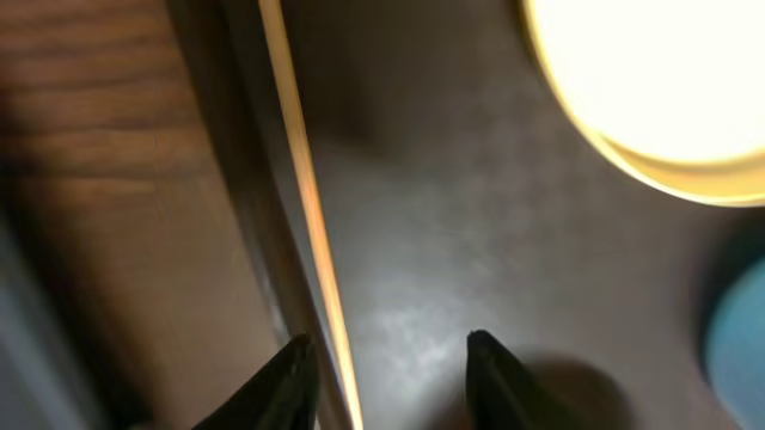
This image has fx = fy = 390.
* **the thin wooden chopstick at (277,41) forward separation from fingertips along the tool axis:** 7.6 centimeters
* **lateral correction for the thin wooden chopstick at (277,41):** left
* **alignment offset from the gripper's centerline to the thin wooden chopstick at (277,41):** left: 3.7 centimeters; up: 6.8 centimeters
